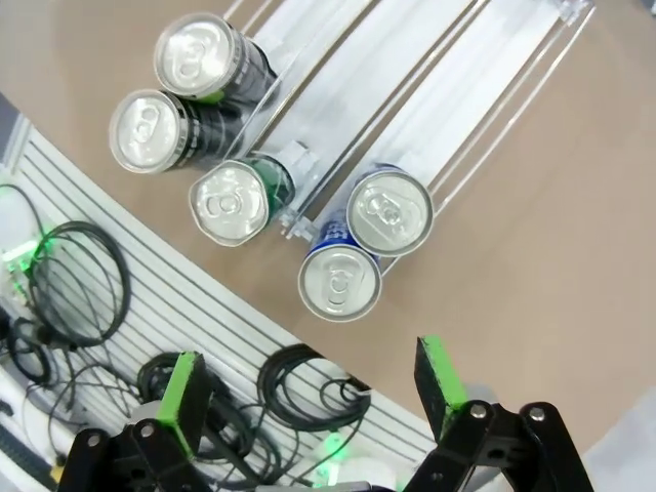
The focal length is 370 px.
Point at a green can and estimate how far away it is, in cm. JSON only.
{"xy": [236, 200], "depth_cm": 21.4}
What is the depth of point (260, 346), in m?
0.566
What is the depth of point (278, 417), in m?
0.586
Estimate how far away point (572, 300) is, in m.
0.361
